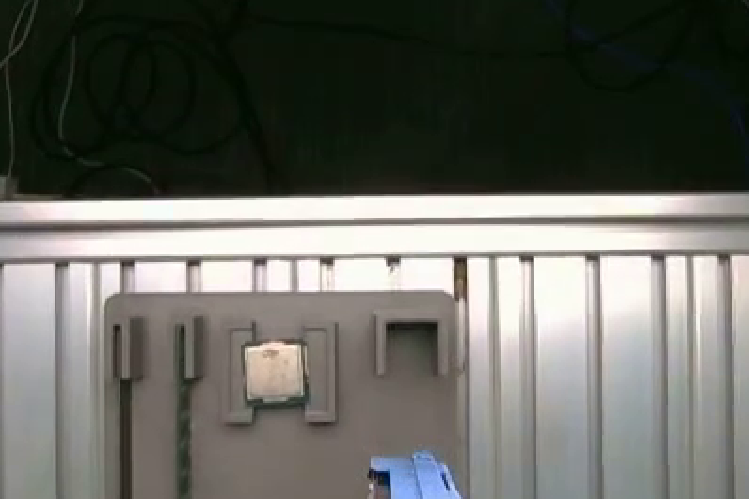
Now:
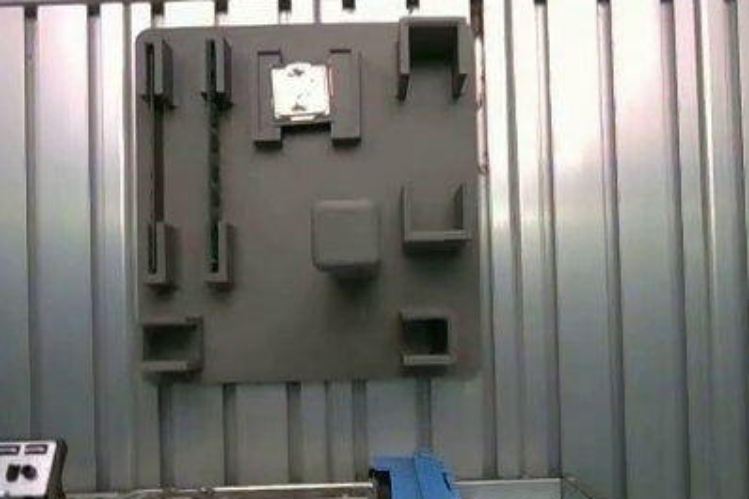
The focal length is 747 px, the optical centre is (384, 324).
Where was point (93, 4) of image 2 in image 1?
[60, 261]
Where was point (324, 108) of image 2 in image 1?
[298, 389]
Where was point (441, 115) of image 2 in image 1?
[420, 389]
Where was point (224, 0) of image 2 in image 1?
[197, 260]
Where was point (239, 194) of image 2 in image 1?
[210, 471]
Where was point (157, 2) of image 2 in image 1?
[127, 261]
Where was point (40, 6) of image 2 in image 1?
[6, 263]
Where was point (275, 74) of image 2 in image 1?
[248, 352]
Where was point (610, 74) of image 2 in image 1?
[598, 343]
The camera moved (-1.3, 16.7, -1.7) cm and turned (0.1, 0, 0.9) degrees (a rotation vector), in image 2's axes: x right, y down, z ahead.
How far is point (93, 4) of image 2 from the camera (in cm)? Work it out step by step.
Match in image 1: (60, 261)
Lens distortion: small
Without the rotation = (60, 261) rotated by (-0.1, 0, -0.9) degrees = (59, 267)
Parallax in y = 267 - 4 = 263 px
Pixels from centre = 267 - 324 = -57 px
Depth = (focal length × move down - pixels from centre × move ahead) / parallax = (747 × 16.7 - (-57) × (-1.7)) / 263 = (12474.9 - 96.9) / 263 = 12378 / 263 = 47.1 cm
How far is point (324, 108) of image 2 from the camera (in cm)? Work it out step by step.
Match in image 1: (298, 389)
Lens distortion: small
Without the rotation = (298, 389) rotated by (-0.1, 0, -0.9) degrees = (299, 392)
Parallax in y = 392 - 108 = 284 px
Pixels from centre = 392 - 324 = 68 px
Depth = (focal length × move down - pixels from centre × move ahead) / parallax = (747 × 16.7 - 68 × (-1.7)) / 284 = (12474.9 - (-115.6)) / 284 = 12590.5 / 284 = 44.3 cm
